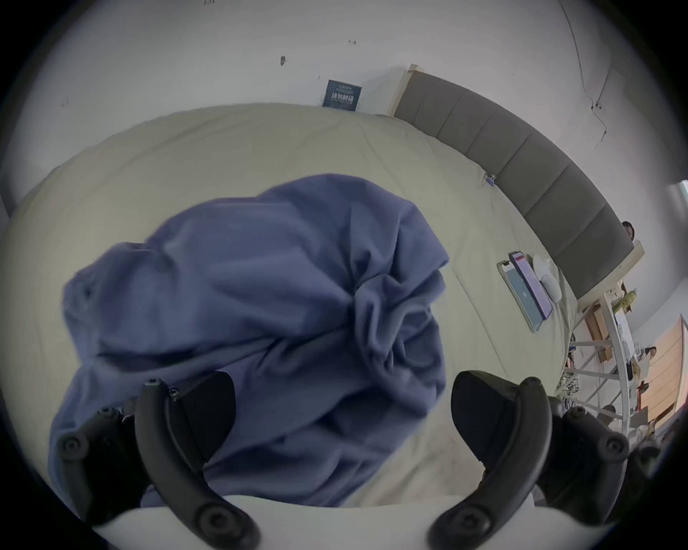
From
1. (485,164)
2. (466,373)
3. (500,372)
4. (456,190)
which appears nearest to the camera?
(466,373)

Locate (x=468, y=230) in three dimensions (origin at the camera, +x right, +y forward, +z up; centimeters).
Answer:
(23.3, 33.0, 8.6)

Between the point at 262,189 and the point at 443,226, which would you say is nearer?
the point at 262,189

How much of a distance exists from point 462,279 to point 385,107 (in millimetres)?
1094

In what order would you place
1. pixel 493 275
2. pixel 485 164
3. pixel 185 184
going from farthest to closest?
pixel 485 164 → pixel 493 275 → pixel 185 184

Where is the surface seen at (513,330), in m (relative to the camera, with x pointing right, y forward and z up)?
(0.249, 0.225, -0.081)

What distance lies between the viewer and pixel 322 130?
427mm

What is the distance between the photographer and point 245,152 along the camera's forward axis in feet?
0.943

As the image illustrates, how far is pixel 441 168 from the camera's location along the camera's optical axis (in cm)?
46.9

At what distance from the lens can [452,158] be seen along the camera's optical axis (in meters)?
0.550

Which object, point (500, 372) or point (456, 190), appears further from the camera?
point (456, 190)

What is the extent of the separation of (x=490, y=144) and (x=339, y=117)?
0.537m

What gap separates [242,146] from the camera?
30.0cm

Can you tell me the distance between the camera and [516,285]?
287 mm

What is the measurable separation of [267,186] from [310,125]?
34.0 cm

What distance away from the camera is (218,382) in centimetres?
6.9

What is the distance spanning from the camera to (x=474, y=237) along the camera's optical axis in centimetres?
32.2

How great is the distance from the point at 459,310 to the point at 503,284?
151 millimetres

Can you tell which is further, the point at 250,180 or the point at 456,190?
the point at 456,190

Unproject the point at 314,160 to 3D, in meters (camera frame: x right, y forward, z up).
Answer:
(-0.052, 0.316, 0.202)

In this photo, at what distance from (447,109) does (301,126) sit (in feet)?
1.993

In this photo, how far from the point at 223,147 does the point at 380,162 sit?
1.032ft

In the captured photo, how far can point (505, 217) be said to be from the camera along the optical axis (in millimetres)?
437
